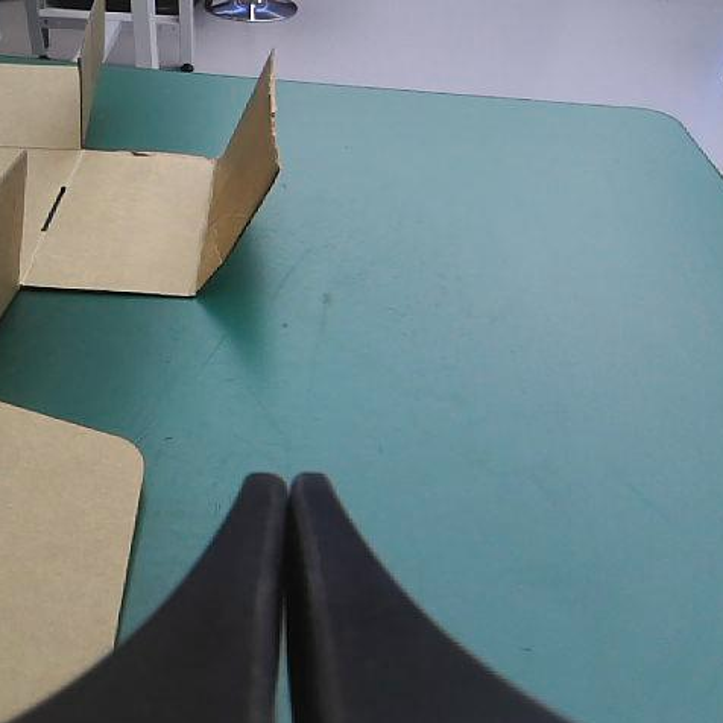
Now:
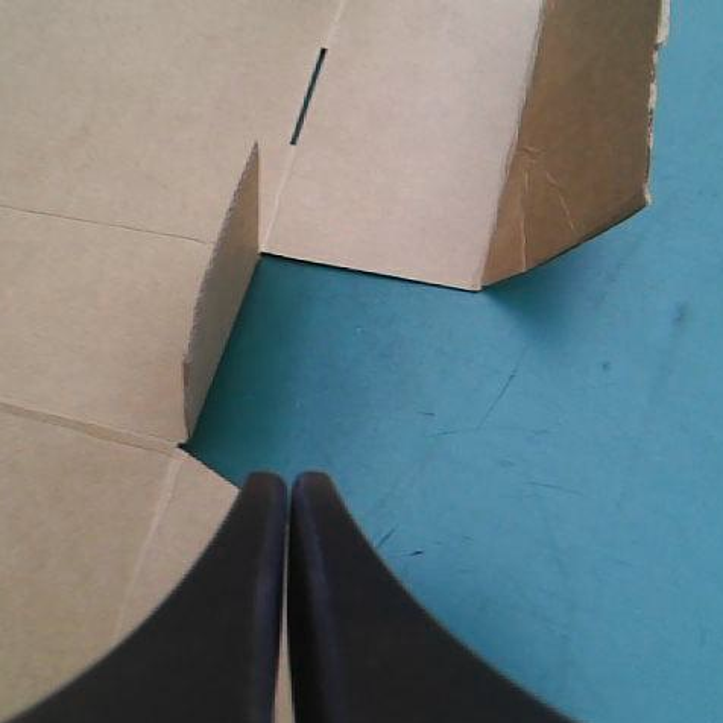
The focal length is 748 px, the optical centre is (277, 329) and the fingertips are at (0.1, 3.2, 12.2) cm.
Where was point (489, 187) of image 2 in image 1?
[193, 248]
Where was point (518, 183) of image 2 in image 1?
[211, 236]
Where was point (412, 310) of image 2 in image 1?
[146, 310]
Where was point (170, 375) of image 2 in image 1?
out of view
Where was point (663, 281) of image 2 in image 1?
[311, 285]
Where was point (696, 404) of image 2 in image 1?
[346, 337]
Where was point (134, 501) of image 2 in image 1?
out of view
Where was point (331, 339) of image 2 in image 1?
[84, 330]
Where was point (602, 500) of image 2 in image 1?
[298, 389]
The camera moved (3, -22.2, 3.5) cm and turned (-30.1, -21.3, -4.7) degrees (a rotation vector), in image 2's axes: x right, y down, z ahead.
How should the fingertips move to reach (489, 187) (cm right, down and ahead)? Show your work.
Same point in image 1: (193, 248)
Lens distortion: small
Corrected for the turn = (193, 248) rotated by (30.1, 21.3, 4.7) degrees = (526, -233)
Parallax in y = -233 − 187 = -420 px
Pixels from centre = -233 − 329 = -562 px
Depth = (focal length × move down − pixels from centre × move ahead) ÷ parallax = (748 × (-22.2) − (-562) × 3.5) ÷ (-420) = (-16605.6 − (-1967)) ÷ (-420) = -14638.6 ÷ (-420) = 34.9 cm
Right of the camera = (x − centre x) × depth ÷ focal length = (489 − 277) × 34.9 ÷ 748 = 9.9 cm
Down from the camera = (y − centre y) × depth ÷ focal length = (187 − 329) × 34.9 ÷ 748 = -6.6 cm
From the fingertips = (right, down, depth) − fingertips = (9.9, -6.6, 34.9) − (0.1, 3.2, 12.2) = (9.8, -9.8, 22.7) cm
Is that point where the fingertips would close? no
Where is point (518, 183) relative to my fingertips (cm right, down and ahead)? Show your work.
Same point in image 1: (211, 236)
Lens distortion: small
Corrected for the turn = (211, 236) rotated by (30.1, 21.3, 4.7) degrees = (553, -254)
Parallax in y = -254 − 183 = -437 px
Pixels from centre = -254 − 329 = -583 px
Depth = (focal length × move down − pixels from centre × move ahead) ÷ parallax = (748 × (-22.2) − (-583) × 3.5) ÷ (-437) = (-16605.6 − (-2040.5)) ÷ (-437) = -14565.1 ÷ (-437) = 33.3 cm
Right of the camera = (x − centre x) × depth ÷ focal length = (518 − 277) × 33.3 ÷ 748 = 10.7 cm
Down from the camera = (y − centre y) × depth ÷ focal length = (183 − 329) × 33.3 ÷ 748 = -6.5 cm
From the fingertips = (right, down, depth) − fingertips = (10.7, -6.5, 33.3) − (0.1, 3.2, 12.2) = (10.6, -9.7, 21.1) cm
Is that point where the fingertips would close? no
